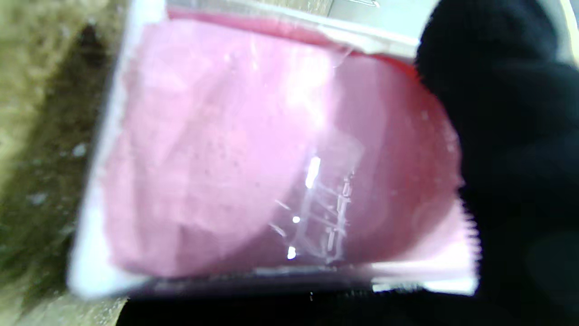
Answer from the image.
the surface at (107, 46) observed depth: 65 millimetres.
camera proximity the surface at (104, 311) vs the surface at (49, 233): The surface at (49, 233).
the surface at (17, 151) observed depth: 53 millimetres.
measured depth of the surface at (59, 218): 68 millimetres.
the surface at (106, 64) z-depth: 69 millimetres.
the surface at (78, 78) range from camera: 60 millimetres.
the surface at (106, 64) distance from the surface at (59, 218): 45 millimetres.
